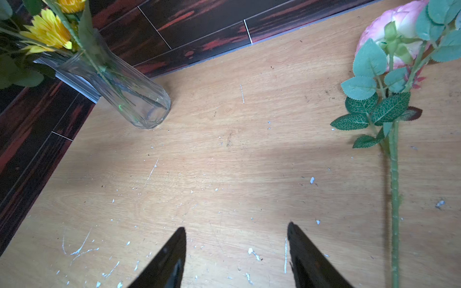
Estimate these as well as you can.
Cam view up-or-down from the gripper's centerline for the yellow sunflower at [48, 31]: Up
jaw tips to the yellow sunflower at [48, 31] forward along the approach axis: 214 millimeters
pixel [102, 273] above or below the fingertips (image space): Below
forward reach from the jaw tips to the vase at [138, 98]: 286 millimeters
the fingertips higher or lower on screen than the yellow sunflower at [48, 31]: Lower
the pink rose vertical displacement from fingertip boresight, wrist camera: Up by 132 millimeters
